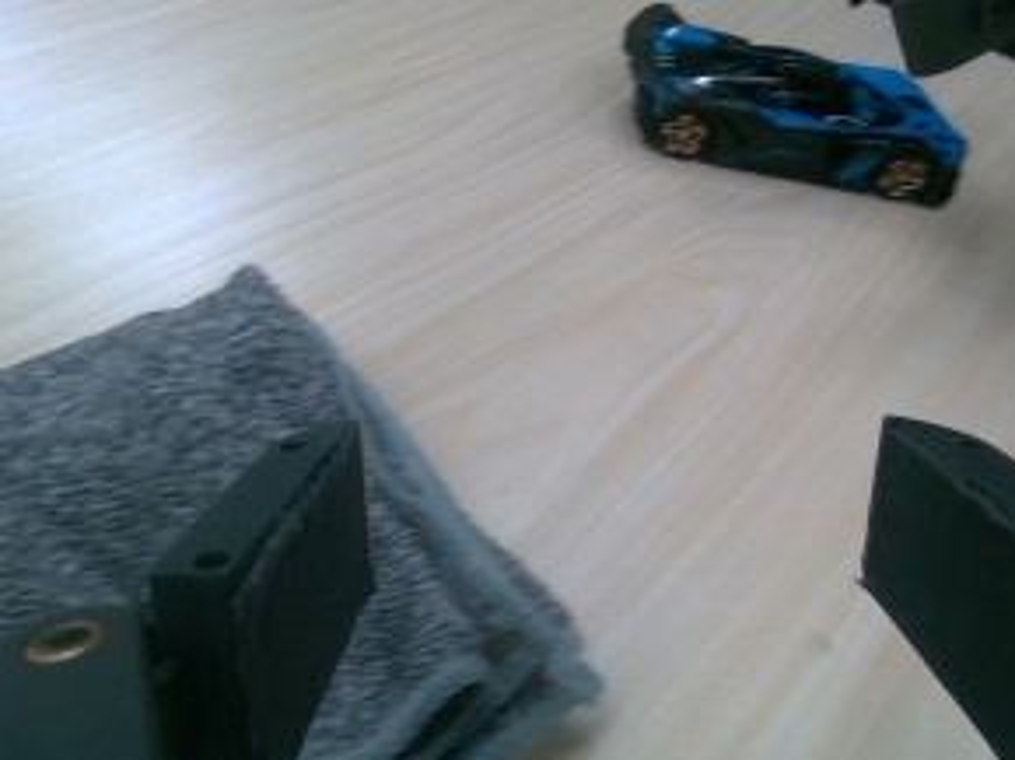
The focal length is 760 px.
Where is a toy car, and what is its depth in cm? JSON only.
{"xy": [750, 106], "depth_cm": 29.4}
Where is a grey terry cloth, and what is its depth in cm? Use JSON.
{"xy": [47, 471], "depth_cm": 15.5}
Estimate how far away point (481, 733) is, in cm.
14.2
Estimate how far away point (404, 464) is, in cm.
17.1
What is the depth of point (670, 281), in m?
0.262
